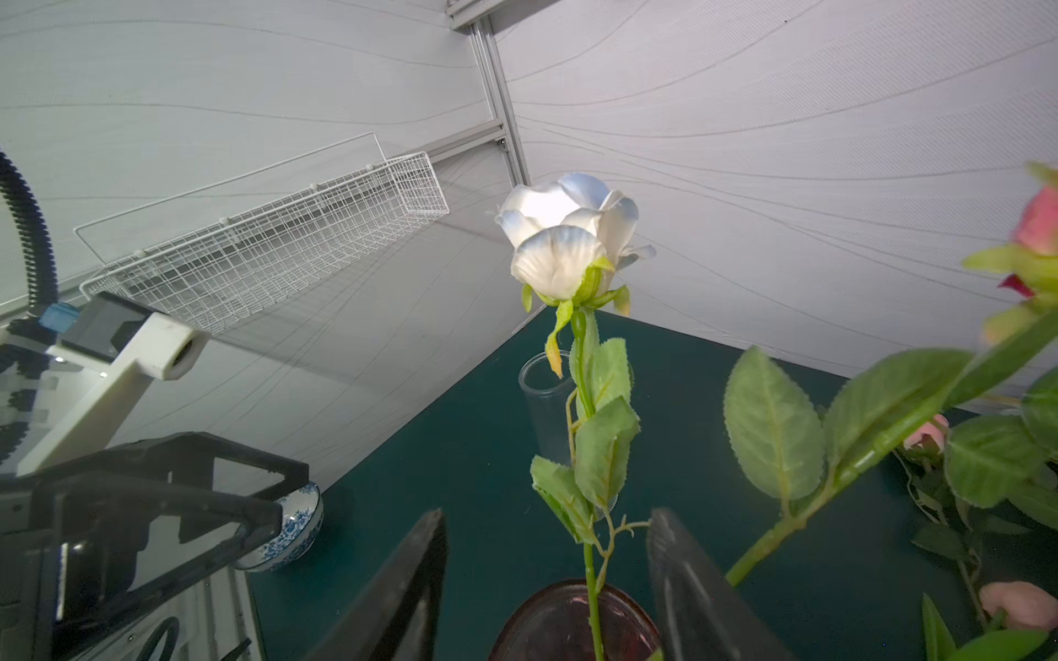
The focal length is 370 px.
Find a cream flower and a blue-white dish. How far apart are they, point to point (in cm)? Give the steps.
Cream flower: pixel (567, 221), depth: about 16.9 cm
Blue-white dish: pixel (303, 503), depth: about 55.1 cm
Offset in the image plane: about 47.7 cm
Depth offset = 55.1 - 16.9 = 38.2 cm
Straight-line distance = sqrt(offset in the image plane^2 + depth offset^2) = sqrt(47.7^2 + 38.2^2) = 61.1 cm
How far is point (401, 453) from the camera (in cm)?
63.9
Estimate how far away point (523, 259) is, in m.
0.175
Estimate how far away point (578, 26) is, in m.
0.555
